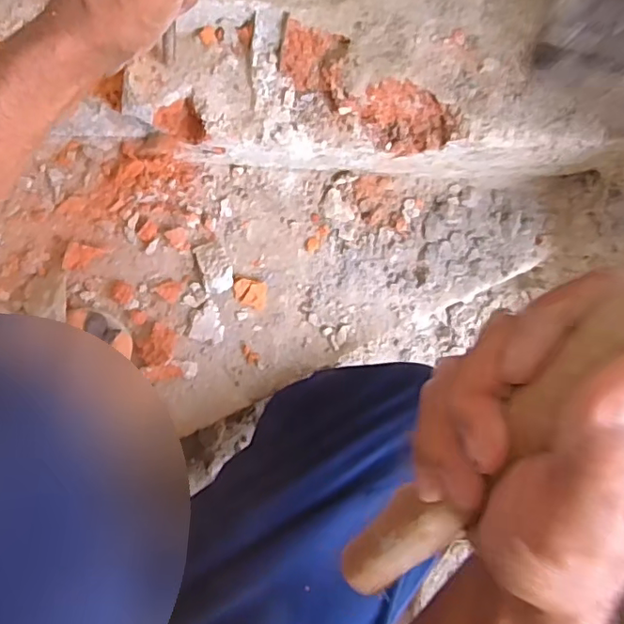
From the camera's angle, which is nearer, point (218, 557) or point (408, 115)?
point (218, 557)

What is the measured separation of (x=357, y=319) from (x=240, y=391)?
0.154m

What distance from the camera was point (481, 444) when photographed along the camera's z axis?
7.99 inches

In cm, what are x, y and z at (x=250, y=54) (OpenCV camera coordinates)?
(-5.7, -23.6, 50.2)

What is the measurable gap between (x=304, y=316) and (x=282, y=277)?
49 millimetres

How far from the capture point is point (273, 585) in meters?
0.454

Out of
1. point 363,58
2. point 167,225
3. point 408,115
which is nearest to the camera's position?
point 363,58

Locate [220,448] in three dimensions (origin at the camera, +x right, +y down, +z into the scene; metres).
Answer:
(-0.123, 0.182, 0.745)

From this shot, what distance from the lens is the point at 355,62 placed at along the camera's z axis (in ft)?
1.581

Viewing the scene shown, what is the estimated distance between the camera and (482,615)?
26.3 cm

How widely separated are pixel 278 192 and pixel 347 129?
11.6 centimetres

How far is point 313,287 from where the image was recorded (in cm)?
62.8

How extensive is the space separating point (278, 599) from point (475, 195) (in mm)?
477

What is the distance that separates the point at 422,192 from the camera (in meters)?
0.657

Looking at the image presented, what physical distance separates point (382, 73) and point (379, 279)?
0.234 metres

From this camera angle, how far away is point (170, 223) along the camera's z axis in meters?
0.587

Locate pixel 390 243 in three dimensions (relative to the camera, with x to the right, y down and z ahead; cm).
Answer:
(8.7, -7.8, 64.7)

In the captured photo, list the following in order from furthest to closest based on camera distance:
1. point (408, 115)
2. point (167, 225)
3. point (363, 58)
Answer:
point (167, 225), point (408, 115), point (363, 58)

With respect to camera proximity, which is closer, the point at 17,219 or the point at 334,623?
the point at 334,623

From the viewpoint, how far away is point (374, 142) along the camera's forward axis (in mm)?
536

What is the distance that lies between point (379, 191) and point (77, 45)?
40.0cm

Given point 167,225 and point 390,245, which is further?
point 390,245

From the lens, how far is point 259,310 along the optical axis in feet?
1.997
